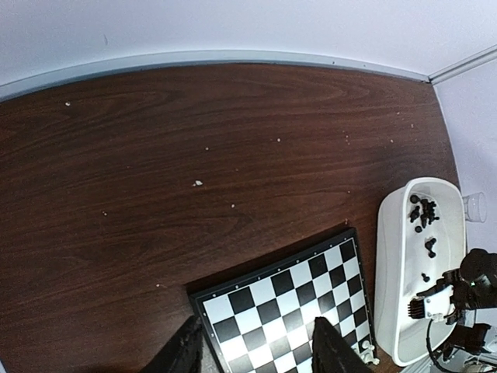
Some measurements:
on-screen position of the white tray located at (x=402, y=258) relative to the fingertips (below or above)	Above.
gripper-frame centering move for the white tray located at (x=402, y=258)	Right 23.0 centimeters / down 15.5 centimeters.
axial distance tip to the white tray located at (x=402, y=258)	22.8 centimeters.
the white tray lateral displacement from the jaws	Right 23.0 centimeters.
